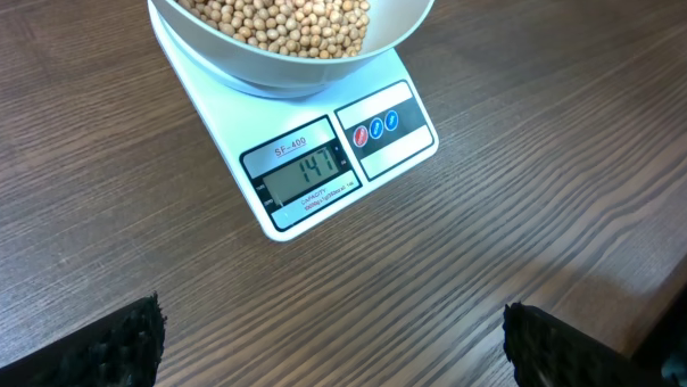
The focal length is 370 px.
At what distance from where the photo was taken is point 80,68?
22.6 centimetres

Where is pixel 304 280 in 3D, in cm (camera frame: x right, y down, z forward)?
(-2.6, 5.8, 24.9)

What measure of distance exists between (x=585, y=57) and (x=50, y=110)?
18.80 inches

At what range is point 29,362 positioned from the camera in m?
0.062

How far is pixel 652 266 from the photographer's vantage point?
36.7cm

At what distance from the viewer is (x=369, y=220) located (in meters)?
0.273

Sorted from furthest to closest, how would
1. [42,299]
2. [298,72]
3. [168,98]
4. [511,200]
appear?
[511,200], [168,98], [42,299], [298,72]

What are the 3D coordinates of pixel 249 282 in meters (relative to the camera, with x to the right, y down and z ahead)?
(-0.060, 0.057, 0.237)

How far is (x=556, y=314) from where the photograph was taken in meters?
0.315

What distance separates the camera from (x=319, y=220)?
9.67 inches

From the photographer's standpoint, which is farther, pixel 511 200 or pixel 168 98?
pixel 511 200

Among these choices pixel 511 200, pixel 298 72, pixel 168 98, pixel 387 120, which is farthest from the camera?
pixel 511 200

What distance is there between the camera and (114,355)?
3.01 inches

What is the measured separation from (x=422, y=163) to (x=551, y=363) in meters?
0.226

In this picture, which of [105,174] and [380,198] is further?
[380,198]

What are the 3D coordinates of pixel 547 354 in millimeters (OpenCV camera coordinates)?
(45, 36, 81)

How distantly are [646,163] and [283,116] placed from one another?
0.396m

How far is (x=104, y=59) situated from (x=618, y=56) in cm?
50.1

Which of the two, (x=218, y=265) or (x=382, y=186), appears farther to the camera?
(x=382, y=186)

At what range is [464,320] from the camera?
284 mm

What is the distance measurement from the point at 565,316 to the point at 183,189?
325 mm

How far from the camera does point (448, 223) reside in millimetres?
295

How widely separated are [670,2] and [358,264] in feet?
1.786
